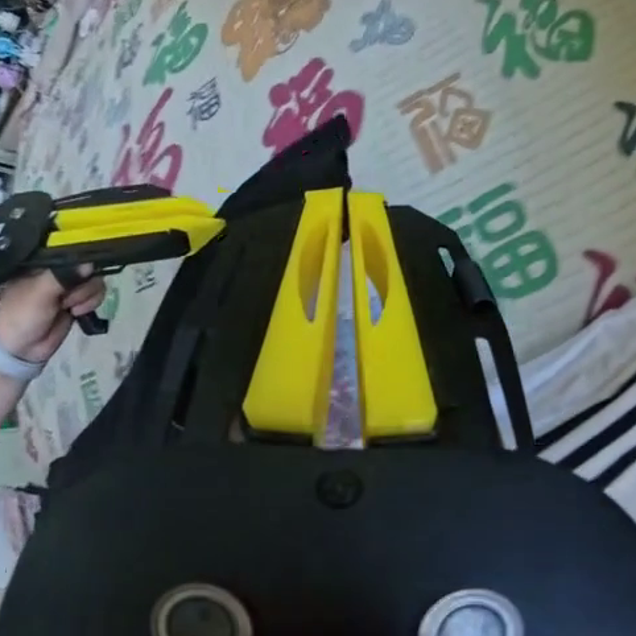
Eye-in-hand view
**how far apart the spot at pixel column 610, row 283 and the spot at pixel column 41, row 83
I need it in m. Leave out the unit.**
1.779

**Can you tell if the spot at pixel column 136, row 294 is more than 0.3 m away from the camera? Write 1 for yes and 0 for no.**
1

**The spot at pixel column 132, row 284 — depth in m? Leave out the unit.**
0.591

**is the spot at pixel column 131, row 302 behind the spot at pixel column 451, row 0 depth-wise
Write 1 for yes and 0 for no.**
1

